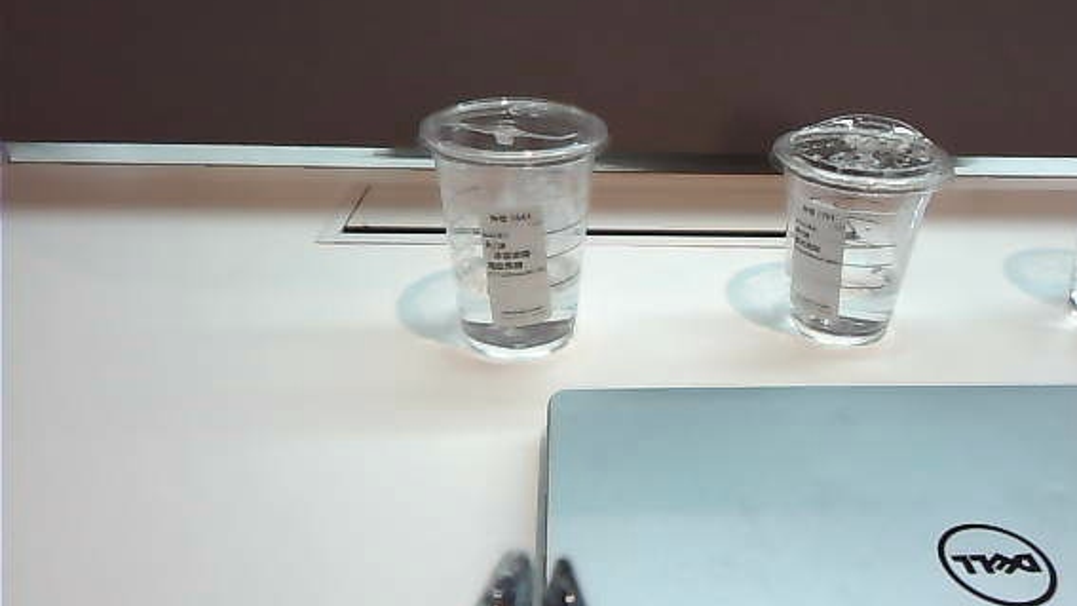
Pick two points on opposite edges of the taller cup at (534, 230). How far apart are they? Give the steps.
Real size: about 13.9 cm
Edge pixels: (505, 99), (560, 346)
Apparent size = sqrt((560 - 505)^2 + (346 - 99)^2) = 253 px
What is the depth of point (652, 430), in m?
0.38
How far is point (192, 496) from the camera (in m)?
0.37
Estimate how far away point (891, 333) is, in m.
0.51
